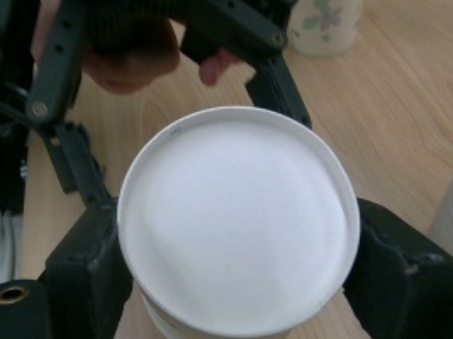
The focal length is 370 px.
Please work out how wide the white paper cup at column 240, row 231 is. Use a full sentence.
For the white paper cup at column 240, row 231, the width is 52 millimetres.
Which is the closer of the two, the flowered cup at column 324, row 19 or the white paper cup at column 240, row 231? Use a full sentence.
Of the white paper cup at column 240, row 231 and the flowered cup at column 324, row 19, the one nearer the lens is the white paper cup.
